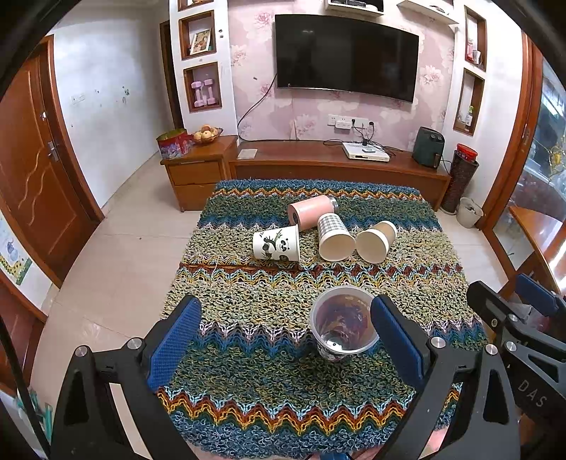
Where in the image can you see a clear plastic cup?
(343, 325)

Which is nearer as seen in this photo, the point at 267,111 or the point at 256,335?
the point at 256,335

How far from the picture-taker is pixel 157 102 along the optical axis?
2.178 meters

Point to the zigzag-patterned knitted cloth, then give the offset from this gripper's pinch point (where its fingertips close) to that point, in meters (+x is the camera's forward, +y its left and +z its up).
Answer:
(269,374), offset (0.157, 0.022, -0.178)

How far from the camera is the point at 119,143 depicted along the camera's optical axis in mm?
1737

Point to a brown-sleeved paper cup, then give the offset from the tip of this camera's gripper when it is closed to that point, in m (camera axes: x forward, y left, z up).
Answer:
(376, 240), offset (0.267, -0.180, 0.027)

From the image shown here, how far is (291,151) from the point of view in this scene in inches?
60.61

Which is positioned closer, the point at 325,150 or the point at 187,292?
the point at 187,292

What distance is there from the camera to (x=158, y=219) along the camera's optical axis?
1.576 meters

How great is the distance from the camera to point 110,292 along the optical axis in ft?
3.599

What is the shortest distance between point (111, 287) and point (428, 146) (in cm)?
258.6

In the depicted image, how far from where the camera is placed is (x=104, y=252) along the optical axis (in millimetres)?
1339

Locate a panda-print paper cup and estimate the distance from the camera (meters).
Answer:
[276,244], 0.402 meters

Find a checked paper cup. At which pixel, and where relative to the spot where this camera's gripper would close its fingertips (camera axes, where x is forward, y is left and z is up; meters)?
(334, 237), offset (0.268, -0.095, 0.033)

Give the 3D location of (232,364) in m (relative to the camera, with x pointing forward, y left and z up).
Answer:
(0.299, 0.082, -0.204)

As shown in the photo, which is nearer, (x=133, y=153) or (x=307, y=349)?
(x=307, y=349)

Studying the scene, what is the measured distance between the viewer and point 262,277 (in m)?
0.420

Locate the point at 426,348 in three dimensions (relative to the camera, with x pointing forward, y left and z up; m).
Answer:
(0.063, -0.055, -0.044)

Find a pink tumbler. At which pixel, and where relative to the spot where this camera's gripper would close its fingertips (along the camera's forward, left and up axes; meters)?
[312,210], offset (0.341, -0.062, 0.092)

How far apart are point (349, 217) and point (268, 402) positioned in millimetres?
451

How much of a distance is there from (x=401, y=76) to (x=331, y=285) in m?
1.749

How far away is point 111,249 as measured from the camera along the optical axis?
4.450 ft

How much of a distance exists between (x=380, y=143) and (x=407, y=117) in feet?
1.176
